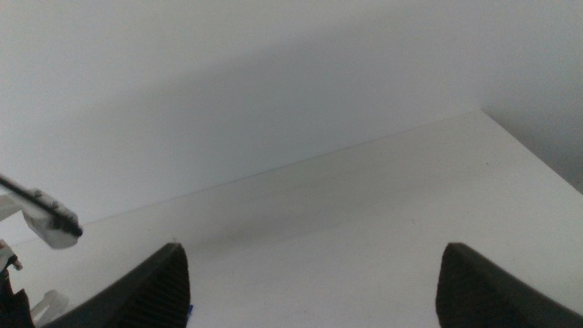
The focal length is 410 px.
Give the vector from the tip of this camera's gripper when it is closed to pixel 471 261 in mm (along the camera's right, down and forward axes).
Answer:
(38, -8, -17)

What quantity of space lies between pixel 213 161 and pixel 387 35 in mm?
323

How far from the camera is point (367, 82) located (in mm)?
599

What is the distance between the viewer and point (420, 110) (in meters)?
0.619

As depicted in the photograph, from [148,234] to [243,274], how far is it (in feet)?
0.739

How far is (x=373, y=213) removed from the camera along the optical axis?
0.476 m

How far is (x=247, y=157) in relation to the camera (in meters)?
0.660

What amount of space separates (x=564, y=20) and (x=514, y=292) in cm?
61.0

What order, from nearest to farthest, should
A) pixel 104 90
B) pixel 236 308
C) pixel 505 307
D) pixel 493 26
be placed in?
pixel 505 307 < pixel 236 308 < pixel 493 26 < pixel 104 90

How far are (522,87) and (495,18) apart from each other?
0.378 feet

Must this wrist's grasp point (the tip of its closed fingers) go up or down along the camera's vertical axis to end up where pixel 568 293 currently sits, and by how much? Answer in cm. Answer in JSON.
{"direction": "down", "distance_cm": 6.2}

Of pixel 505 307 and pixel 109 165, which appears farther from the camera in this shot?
pixel 109 165

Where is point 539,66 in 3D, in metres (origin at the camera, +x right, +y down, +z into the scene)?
(0.359, -0.141, 0.583)

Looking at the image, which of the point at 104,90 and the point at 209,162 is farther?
the point at 209,162

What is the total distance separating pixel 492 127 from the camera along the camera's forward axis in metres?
0.563

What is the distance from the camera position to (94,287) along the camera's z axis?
0.532m

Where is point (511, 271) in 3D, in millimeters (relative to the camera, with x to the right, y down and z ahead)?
(186, 86, 340)

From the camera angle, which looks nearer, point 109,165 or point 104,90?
point 104,90

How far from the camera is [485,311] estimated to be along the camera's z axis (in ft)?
0.301

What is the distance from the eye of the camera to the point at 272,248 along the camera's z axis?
1.575ft

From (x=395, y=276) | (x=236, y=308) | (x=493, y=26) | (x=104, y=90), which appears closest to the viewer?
(x=395, y=276)

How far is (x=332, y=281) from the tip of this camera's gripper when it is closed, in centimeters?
29.5

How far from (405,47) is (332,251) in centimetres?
31.1

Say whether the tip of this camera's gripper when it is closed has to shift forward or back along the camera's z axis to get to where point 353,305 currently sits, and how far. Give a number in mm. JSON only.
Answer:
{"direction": "forward", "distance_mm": 245}

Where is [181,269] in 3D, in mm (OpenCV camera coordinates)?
(-28, 28, 112)

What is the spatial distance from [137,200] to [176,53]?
0.268 m

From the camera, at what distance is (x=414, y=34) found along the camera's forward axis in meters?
0.565
